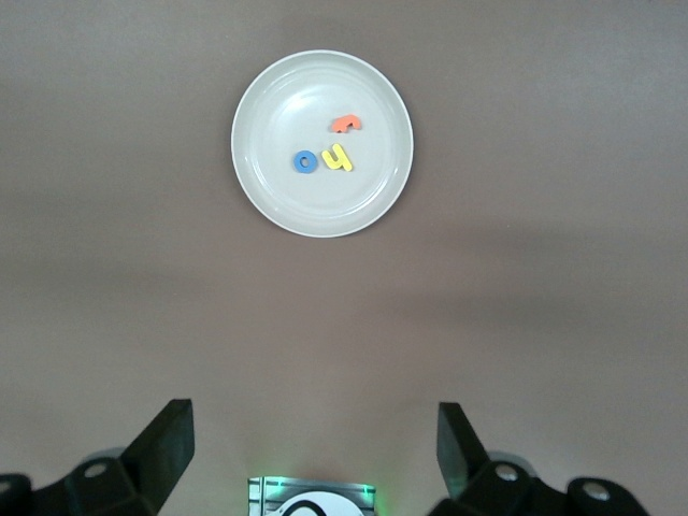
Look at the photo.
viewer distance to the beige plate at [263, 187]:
48 centimetres
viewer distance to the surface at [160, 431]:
13 centimetres
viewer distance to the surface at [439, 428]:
14 centimetres
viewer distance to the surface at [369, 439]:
60 centimetres
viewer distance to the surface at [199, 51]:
45 centimetres
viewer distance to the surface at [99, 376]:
58 centimetres
